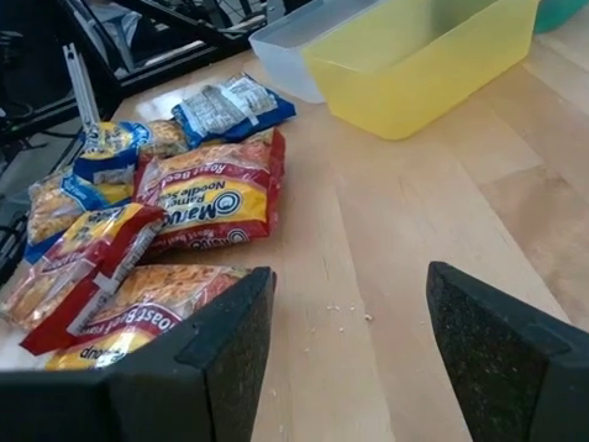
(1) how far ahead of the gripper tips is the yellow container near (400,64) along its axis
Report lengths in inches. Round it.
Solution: approximately 9 inches
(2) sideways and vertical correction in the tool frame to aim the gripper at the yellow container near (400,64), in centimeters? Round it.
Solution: 5 centimeters to the right, then 6 centimeters up
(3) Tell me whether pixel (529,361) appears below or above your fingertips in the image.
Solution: below
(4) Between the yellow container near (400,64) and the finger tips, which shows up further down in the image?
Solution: the finger tips
